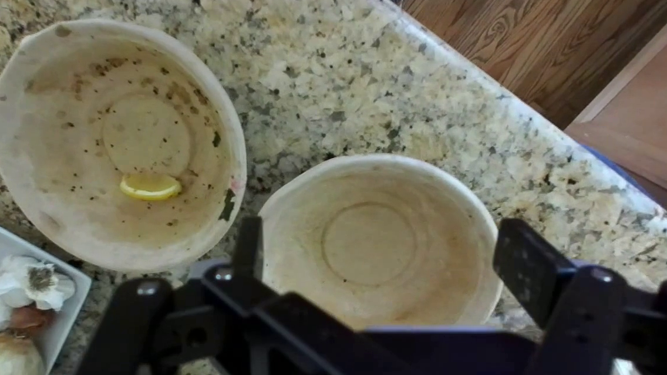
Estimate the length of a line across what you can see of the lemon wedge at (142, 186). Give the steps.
Actual span: about 5.8 cm
Endpoints: (119, 185), (182, 188)
Apparent span = sqrt((182 - 119)^2 + (188 - 185)^2) = 63 px
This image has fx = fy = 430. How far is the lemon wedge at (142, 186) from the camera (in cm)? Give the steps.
Distance = focal length * actual span / apparent span = 430 * 5.8 / 63 = 39.6 cm
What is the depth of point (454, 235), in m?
0.372
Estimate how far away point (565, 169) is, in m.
0.371
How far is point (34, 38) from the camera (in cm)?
31.6
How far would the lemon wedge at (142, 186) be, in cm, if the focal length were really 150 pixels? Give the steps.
Distance = focal length * actual span / apparent span = 150 * 5.8 / 63 = 13.8 cm
